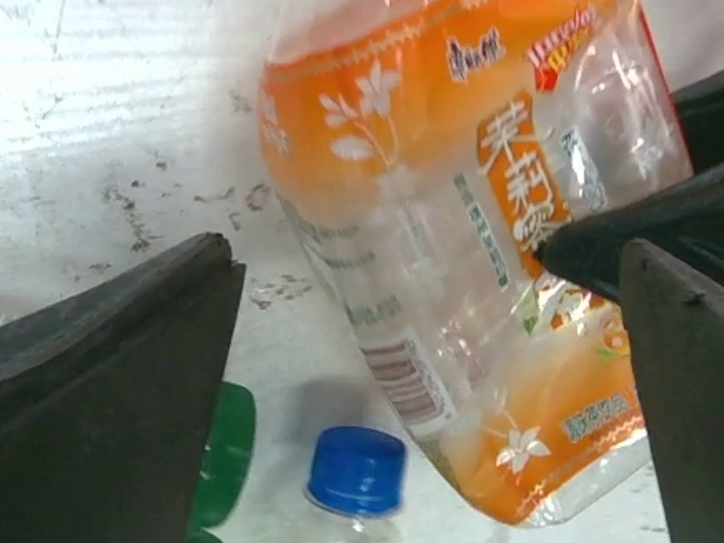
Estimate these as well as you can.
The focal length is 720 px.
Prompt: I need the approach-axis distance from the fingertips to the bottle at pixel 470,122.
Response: 3.9 cm.

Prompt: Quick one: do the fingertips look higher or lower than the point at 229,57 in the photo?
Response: Lower.

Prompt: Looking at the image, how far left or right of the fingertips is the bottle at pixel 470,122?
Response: Right 1.0 cm.

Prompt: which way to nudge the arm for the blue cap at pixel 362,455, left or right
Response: Left.

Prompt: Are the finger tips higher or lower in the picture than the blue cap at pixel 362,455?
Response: Higher.

